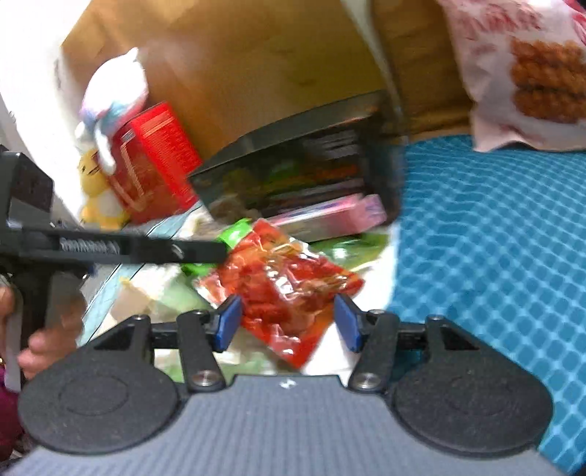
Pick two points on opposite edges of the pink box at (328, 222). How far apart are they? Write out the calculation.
Physical span ~ 2.8 cm
Edges: (323, 202), (332, 237)
Apparent span = sqrt((332 - 323)**2 + (237 - 202)**2) = 36 px
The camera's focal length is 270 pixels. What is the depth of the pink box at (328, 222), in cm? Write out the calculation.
Depth = focal length * physical span / apparent span = 270 * 2.8 / 36 = 21.0 cm
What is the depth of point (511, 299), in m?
0.100
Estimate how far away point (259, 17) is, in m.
0.276
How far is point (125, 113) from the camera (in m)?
0.374
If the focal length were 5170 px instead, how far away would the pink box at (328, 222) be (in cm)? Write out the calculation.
Depth = focal length * physical span / apparent span = 5170 * 2.8 / 36 = 402.1 cm
